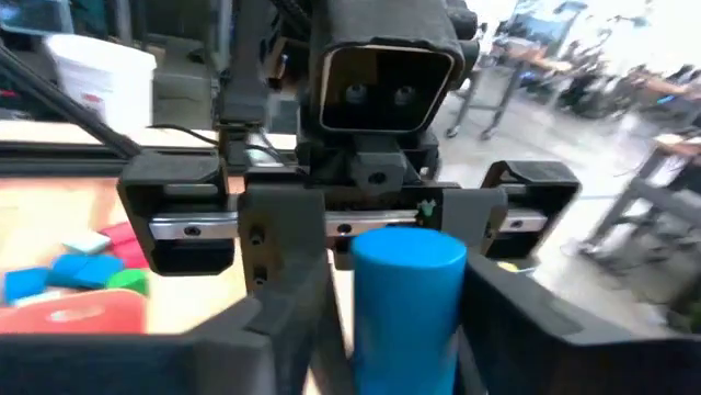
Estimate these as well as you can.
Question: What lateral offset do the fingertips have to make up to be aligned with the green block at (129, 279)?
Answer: 23.6 centimetres left

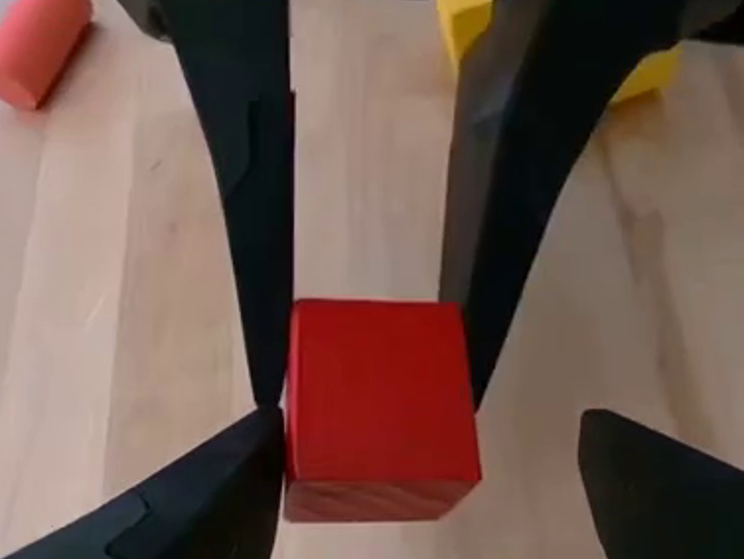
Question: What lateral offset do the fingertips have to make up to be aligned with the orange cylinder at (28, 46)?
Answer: 16.7 centimetres left

